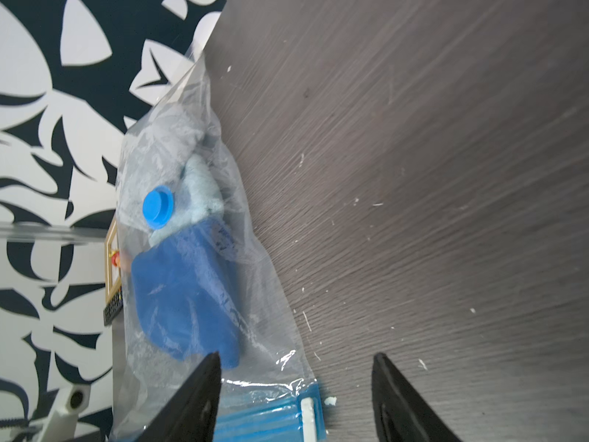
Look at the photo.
Estimate the distance between the camera and the spot at column 38, row 226.
=> 72.8cm.
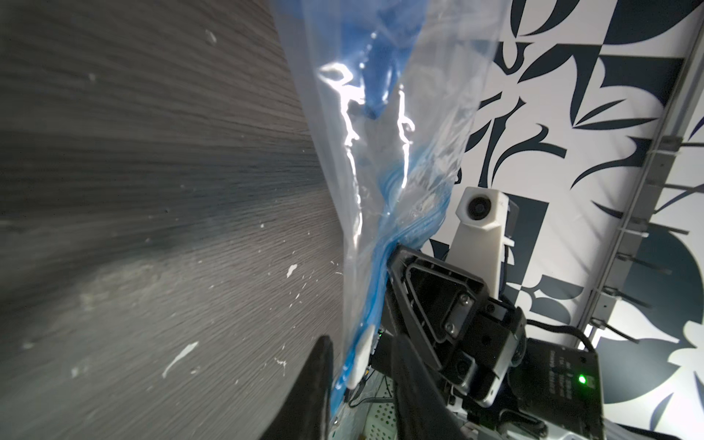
Estimate the distance between the camera and the spot at column 532, row 199.
=> 60.2cm.
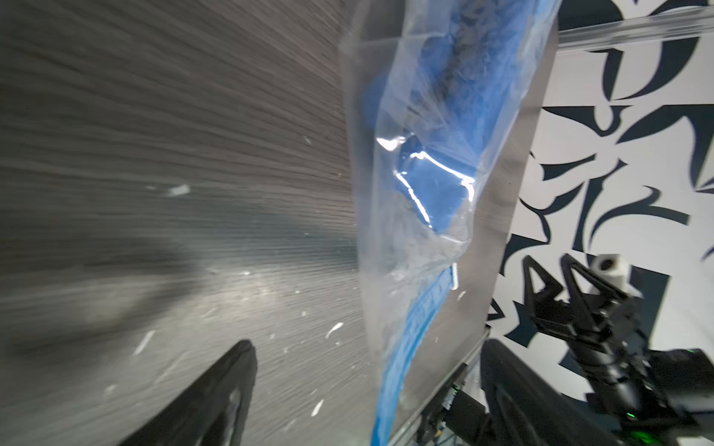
Estimate the distance between the camera and the spot at column 67, row 299.
=> 7.9cm.
